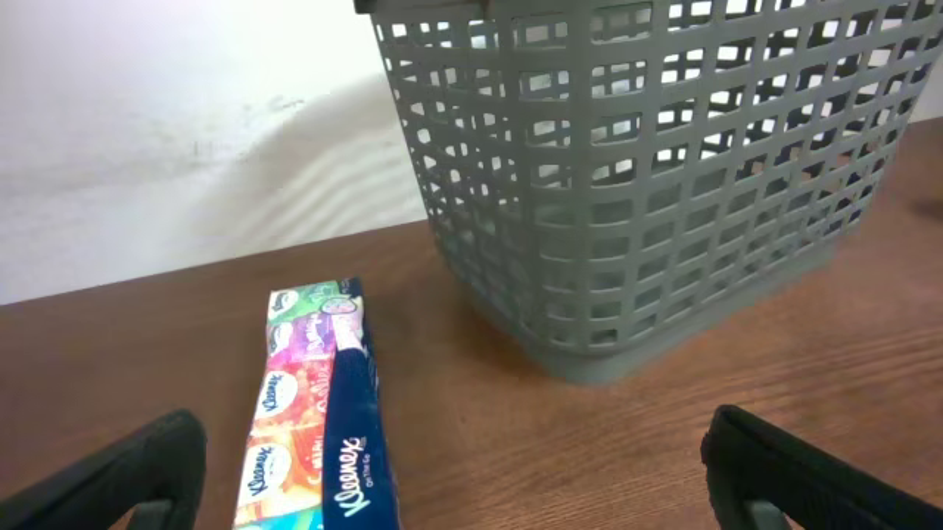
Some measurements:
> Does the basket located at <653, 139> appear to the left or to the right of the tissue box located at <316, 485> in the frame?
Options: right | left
right
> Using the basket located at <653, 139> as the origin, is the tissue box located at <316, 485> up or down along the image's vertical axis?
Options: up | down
down
